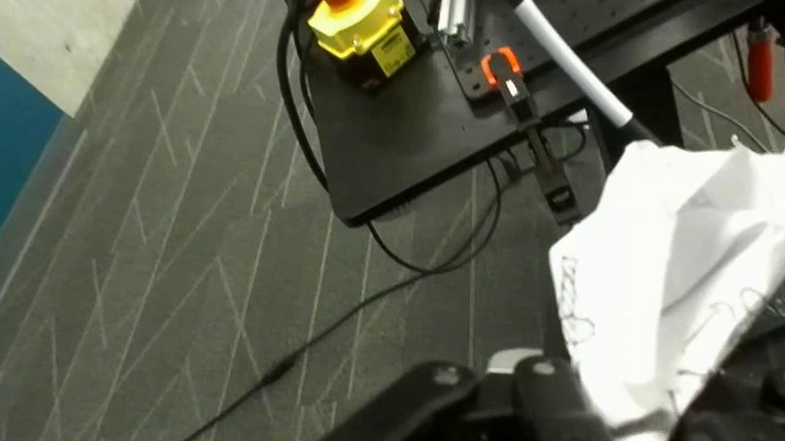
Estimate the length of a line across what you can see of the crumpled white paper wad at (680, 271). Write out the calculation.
Actual size ≈ 4.1 cm
Endpoints: (598, 206), (749, 326)
Size in pixels = √((749 − 598)² + (326 − 206)²) = 193 px
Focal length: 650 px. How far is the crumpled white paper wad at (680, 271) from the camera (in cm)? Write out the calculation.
Distance = focal length × actual size ÷ size in pixels = 650 × 4.1 ÷ 193 = 13.8 cm
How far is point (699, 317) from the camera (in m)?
0.130
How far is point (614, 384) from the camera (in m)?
0.124
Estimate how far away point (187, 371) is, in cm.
160.1
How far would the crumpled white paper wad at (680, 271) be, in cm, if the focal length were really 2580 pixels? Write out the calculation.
Distance = focal length × actual size ÷ size in pixels = 2580 × 4.1 ÷ 193 = 54.8 cm
